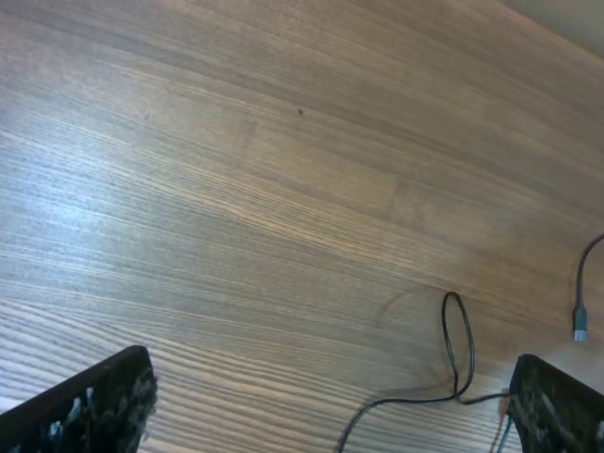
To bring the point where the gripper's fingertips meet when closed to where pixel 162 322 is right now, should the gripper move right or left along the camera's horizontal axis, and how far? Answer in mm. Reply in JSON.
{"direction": "left", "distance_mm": 130}

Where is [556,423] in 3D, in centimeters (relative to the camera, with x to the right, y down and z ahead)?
(4.9, 3.8, 7.3)

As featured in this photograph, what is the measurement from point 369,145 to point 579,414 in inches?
15.56

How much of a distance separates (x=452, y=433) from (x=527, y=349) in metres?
0.133

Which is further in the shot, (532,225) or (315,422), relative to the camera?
(532,225)

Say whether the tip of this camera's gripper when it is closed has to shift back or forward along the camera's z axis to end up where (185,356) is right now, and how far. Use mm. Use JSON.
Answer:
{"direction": "forward", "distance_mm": 280}

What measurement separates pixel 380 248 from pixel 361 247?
0.070 feet

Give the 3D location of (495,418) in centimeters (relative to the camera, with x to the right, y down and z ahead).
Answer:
(21.4, 21.3, 43.2)

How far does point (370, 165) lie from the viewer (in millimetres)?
439

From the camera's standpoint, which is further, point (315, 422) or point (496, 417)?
point (496, 417)

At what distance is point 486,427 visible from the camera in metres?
0.428

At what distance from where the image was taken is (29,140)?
0.372 meters

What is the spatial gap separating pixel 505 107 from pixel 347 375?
373 mm

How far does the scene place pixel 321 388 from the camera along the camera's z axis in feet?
1.299

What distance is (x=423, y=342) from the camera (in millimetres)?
425

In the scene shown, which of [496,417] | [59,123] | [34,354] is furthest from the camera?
[496,417]

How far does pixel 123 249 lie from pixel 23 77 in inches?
6.88

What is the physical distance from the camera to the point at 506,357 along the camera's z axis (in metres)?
0.444

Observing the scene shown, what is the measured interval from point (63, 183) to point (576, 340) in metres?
0.579

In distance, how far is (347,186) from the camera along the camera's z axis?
16.91 inches

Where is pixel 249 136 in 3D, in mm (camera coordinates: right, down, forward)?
(-51, -90, 414)

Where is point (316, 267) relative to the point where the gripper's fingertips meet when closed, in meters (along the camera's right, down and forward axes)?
(0.008, 0.007, 0.316)

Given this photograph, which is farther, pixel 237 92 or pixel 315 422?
pixel 237 92

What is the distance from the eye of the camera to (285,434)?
384mm

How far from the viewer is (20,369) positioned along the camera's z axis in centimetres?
34.8

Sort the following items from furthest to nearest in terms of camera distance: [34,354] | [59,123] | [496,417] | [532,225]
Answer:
1. [532,225]
2. [496,417]
3. [59,123]
4. [34,354]

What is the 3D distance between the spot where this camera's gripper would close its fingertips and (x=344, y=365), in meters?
0.328
